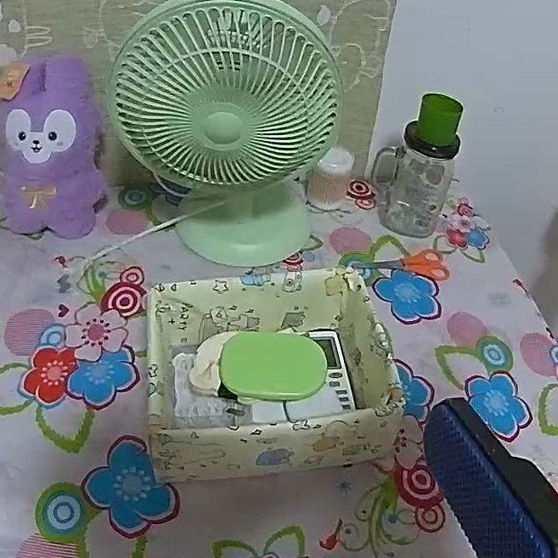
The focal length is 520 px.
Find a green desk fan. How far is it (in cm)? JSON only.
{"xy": [224, 81], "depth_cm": 41.7}
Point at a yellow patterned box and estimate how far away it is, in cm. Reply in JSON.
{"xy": [187, 312], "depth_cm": 48.3}
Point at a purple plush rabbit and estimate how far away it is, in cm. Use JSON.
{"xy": [50, 124], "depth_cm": 58.8}
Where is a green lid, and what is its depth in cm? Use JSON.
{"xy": [436, 127], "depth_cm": 55.8}
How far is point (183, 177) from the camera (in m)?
0.519
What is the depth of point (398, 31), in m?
0.614
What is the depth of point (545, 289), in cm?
101.4
